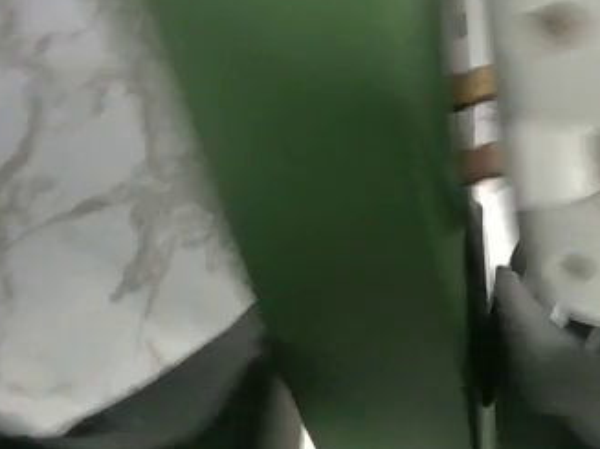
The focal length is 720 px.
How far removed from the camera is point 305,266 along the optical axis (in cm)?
8.9

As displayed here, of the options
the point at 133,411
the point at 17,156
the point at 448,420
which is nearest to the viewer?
the point at 133,411

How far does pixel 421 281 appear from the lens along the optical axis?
0.088m

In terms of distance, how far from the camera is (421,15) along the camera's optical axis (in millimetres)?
78

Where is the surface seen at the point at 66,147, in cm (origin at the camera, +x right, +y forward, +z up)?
(-4.3, 14.2, 1.5)

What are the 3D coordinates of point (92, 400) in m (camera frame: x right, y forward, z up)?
(-0.041, 0.152, -0.035)

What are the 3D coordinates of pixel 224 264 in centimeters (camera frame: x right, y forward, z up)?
(-1.6, 16.7, -0.9)

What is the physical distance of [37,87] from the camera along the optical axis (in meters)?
0.137

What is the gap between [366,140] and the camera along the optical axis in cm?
7.5

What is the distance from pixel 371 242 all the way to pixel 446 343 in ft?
0.065

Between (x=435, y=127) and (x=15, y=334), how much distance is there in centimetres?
9.4

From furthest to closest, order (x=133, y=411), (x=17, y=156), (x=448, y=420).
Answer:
(x=17, y=156), (x=448, y=420), (x=133, y=411)

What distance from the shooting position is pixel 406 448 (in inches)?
4.31

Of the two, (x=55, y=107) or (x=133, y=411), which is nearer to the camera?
(x=133, y=411)

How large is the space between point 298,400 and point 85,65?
8.0 cm

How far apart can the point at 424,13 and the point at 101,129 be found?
8.3cm

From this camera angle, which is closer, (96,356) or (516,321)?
(516,321)

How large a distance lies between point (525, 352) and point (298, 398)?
0.031 metres

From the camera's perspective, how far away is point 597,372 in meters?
0.088

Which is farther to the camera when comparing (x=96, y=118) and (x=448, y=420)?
(x=96, y=118)

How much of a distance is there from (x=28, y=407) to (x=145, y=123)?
0.192 ft

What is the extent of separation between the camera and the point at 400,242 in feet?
0.275

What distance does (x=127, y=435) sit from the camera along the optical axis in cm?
7.2
